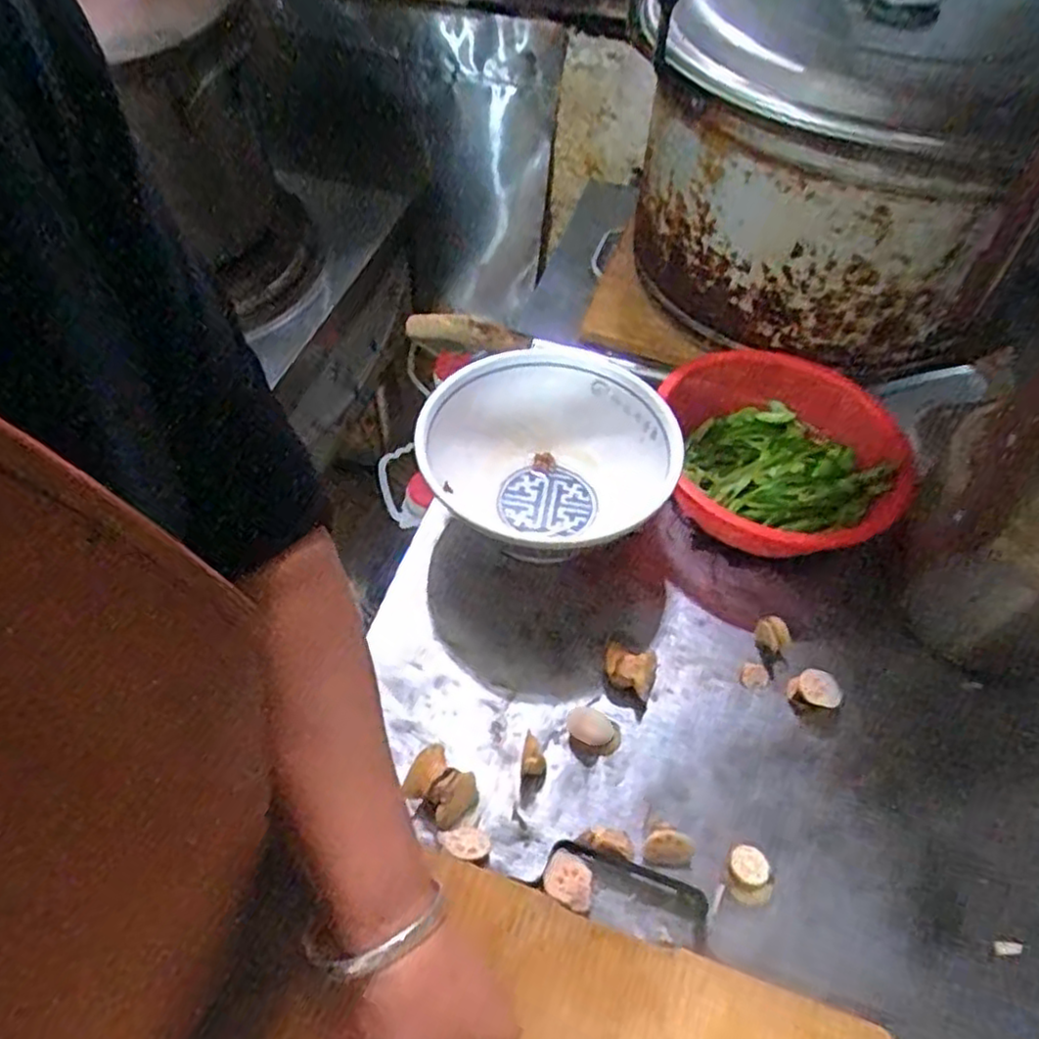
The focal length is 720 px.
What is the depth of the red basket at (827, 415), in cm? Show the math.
Opposite edges: (674, 488), (915, 488)
Actual span ~ 20.2 cm
Span in pixels = 915 - 674 = 241 px
Distance from the camera = focal length * actual span / span in pixels = 720 * 20.2 / 241 = 60.3 cm
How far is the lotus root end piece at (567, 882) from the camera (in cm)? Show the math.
Opposite edges: (567, 851), (567, 909)
Actual span ~ 3.4 cm
Span in pixels = 909 - 851 = 58 px
Distance from the camera = focal length * actual span / span in pixels = 720 * 3.4 / 58 = 42.2 cm
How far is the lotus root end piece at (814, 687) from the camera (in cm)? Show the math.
Opposite edges: (786, 691), (842, 691)
Actual span ~ 4.0 cm
Span in pixels = 842 - 786 = 56 px
Distance from the camera = focal length * actual span / span in pixels = 720 * 4.0 / 56 = 51.4 cm
